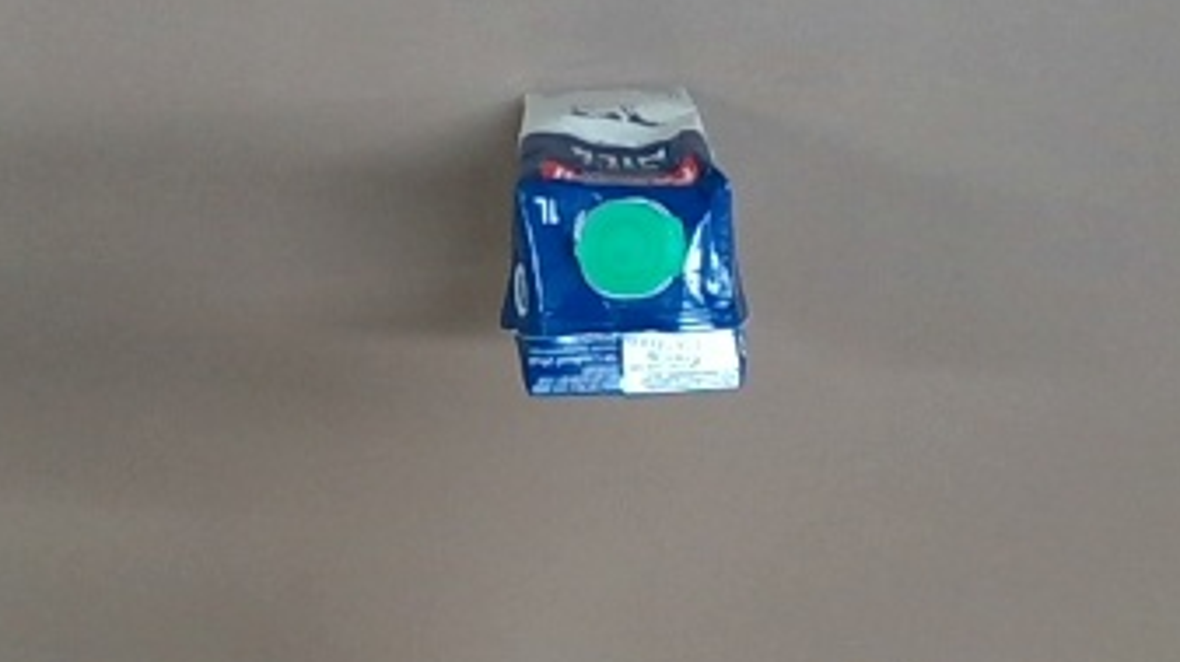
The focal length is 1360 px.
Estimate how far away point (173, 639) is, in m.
0.672
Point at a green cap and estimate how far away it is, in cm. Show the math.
Location: (625, 236)
Endpoints: (575, 248), (684, 248)
Apparent size = 684 - 575 = 109 px
Actual size: about 3.7 cm
Depth = focal length * actual size / apparent size = 1360 * 3.7 / 109 = 46.2 cm
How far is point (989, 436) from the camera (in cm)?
65.5
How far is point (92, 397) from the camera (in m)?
0.648
